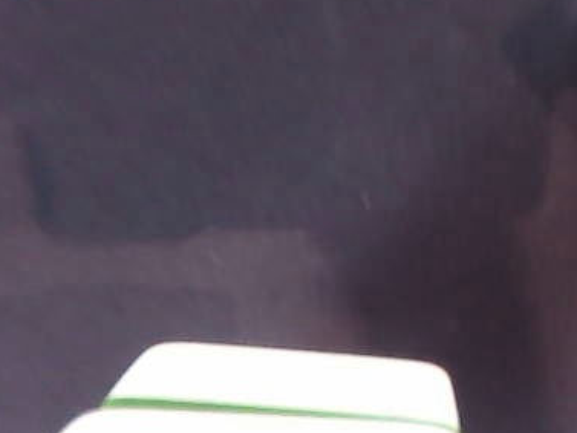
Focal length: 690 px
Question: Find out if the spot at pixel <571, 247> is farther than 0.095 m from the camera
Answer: yes

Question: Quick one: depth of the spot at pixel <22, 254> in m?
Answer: The distance between the camera and the spot at pixel <22, 254> comes out to 0.168 m.

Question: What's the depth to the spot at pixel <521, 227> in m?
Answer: The distance between the lens and the spot at pixel <521, 227> is 0.168 m.

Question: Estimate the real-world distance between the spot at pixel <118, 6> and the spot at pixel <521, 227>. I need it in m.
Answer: The Euclidean distance from the spot at pixel <118, 6> to the spot at pixel <521, 227> measures 0.105 m.

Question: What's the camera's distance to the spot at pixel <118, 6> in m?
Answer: Measured from the camera, the spot at pixel <118, 6> is 0.148 m away.

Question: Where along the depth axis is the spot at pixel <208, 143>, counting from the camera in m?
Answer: The distance from the camera to the spot at pixel <208, 143> is 0.159 m.

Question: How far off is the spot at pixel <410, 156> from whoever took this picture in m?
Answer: The camera sees the spot at pixel <410, 156> at a depth of 0.161 m.

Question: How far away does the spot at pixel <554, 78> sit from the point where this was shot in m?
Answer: The camera is separated from the spot at pixel <554, 78> by 0.155 m.

